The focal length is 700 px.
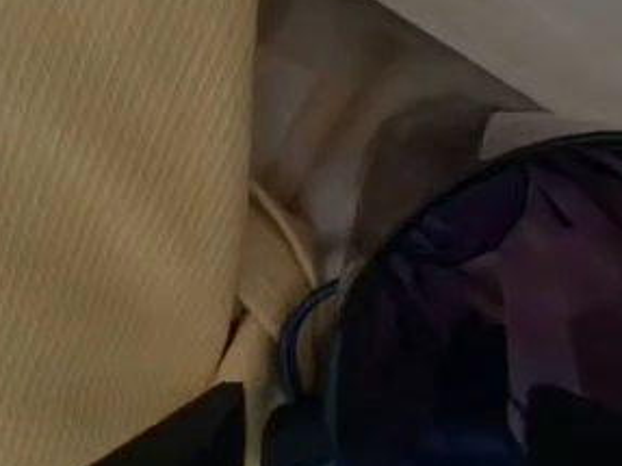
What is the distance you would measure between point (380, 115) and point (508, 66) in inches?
2.35

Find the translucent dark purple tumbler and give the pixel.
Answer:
(588, 347)

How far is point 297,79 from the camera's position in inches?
10.17

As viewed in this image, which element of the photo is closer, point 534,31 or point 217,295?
point 534,31

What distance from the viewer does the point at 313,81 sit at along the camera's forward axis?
25.8 centimetres

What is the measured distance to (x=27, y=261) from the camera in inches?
8.28

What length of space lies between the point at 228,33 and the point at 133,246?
0.070 meters

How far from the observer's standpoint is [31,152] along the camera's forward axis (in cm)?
20.2

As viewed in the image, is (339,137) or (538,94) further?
(339,137)

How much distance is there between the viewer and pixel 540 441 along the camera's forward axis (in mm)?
96

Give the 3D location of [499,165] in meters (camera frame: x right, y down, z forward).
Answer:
(0.028, -0.010, 0.105)

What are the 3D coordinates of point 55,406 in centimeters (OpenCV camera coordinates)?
(-8.2, 5.6, 22.5)

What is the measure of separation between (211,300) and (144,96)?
73mm

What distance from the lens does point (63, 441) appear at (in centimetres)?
22.9

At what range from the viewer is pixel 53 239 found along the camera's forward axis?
21.2 centimetres

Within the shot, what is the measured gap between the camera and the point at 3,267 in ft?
0.682

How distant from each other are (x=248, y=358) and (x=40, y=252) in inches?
3.28
